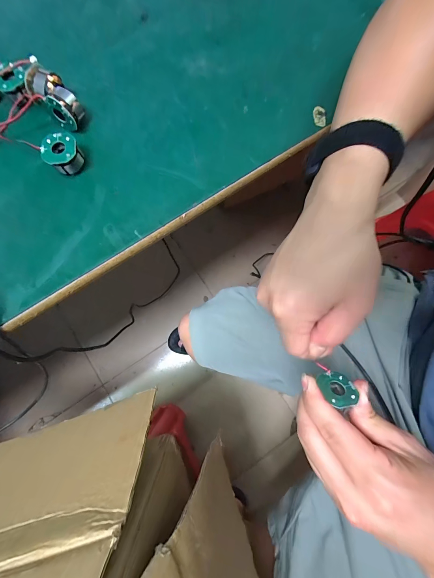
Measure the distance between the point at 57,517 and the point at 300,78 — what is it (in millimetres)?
500

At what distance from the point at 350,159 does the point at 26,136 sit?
0.296 m

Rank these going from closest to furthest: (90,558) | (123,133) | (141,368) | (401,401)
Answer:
1. (90,558)
2. (123,133)
3. (401,401)
4. (141,368)

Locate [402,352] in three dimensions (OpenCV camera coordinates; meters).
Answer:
(0.248, 0.085, 0.349)

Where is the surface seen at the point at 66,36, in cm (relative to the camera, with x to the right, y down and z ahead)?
(-16.1, -27.1, 28.1)

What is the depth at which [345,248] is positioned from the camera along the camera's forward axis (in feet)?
0.574

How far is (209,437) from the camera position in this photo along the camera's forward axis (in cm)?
91.0

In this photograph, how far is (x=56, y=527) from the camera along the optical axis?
0.764 ft

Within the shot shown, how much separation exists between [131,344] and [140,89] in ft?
2.677

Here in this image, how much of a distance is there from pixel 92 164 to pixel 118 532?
1.050ft

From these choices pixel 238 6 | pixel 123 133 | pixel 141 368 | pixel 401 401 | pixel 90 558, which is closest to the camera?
pixel 90 558

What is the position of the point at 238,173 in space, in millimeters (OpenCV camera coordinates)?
(21, -110, 250)

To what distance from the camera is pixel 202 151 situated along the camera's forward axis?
251 mm

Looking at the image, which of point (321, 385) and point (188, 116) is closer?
point (321, 385)

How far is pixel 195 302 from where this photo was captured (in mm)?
1005

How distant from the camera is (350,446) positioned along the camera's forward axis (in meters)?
0.177

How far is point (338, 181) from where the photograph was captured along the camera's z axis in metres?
0.184

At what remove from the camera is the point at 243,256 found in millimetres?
1064

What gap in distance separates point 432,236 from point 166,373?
91.2 cm

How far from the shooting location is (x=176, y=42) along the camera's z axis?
27.8 cm

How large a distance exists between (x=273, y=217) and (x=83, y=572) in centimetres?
98.0

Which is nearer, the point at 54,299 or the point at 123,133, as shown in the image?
the point at 54,299

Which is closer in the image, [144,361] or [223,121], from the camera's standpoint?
[223,121]
